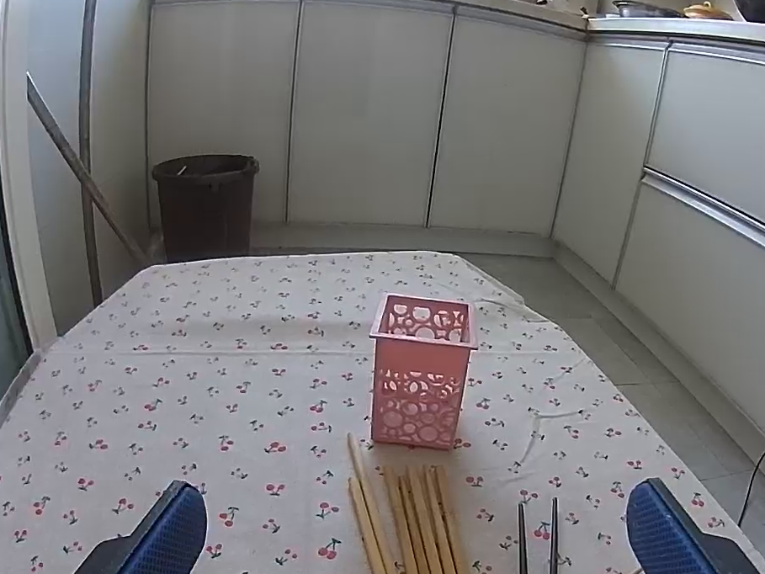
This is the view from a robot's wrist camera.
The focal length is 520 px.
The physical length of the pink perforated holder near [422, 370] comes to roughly 124 mm.
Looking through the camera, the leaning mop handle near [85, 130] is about 629 mm away.
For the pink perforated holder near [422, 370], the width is 69 mm.
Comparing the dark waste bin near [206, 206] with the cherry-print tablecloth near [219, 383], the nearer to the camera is the cherry-print tablecloth.
